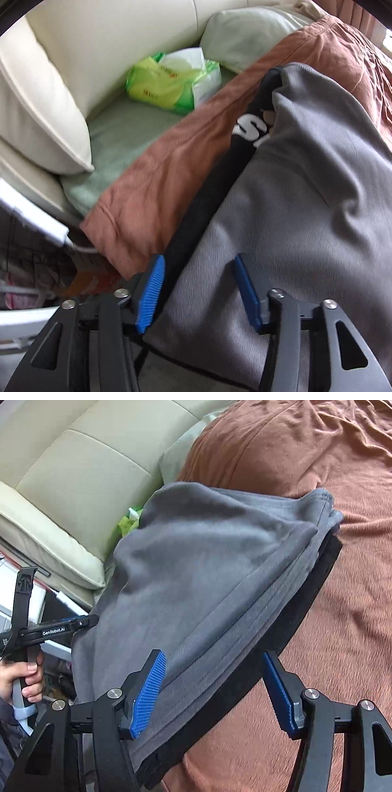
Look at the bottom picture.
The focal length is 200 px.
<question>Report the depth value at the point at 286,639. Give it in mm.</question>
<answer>149</answer>
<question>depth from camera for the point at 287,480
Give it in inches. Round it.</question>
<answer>8</answer>
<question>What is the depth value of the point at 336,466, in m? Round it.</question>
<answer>0.19</answer>
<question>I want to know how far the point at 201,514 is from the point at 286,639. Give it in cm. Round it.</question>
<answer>15</answer>
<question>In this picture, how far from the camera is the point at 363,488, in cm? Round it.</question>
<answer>16</answer>
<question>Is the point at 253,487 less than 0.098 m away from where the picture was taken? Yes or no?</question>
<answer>No.</answer>
